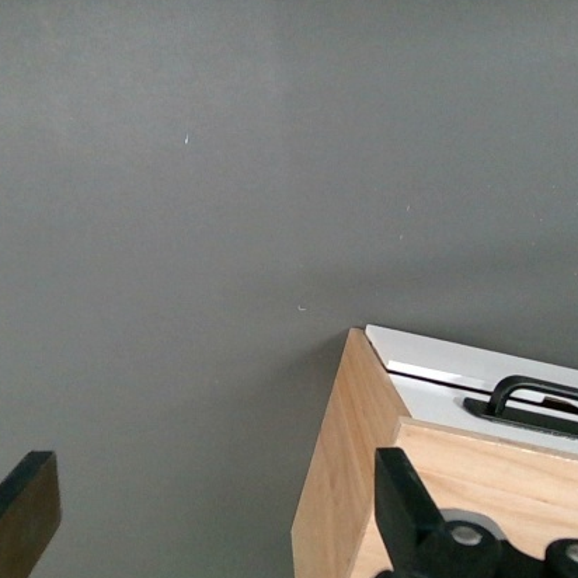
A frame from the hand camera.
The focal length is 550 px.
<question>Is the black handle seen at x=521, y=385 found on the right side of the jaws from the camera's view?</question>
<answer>yes</answer>
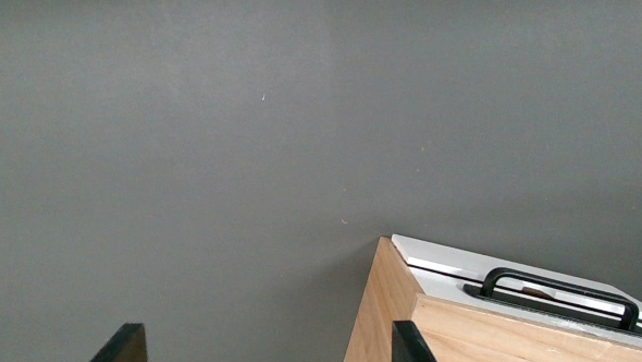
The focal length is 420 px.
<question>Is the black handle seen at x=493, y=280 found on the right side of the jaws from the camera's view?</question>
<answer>yes</answer>
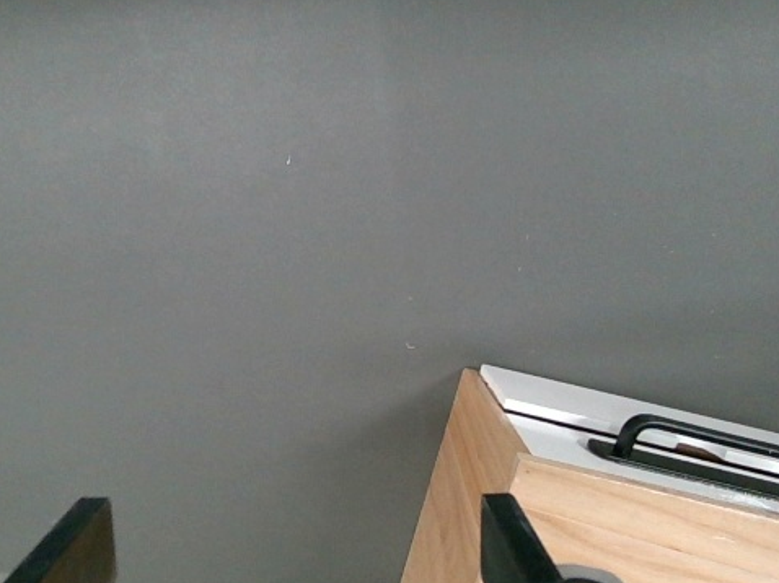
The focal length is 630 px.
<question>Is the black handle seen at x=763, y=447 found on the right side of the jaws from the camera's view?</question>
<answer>yes</answer>
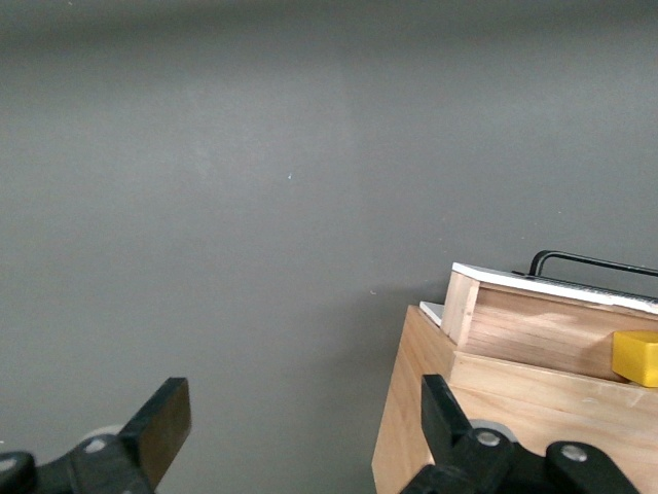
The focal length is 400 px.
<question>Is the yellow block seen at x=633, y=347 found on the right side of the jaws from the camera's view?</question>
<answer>yes</answer>
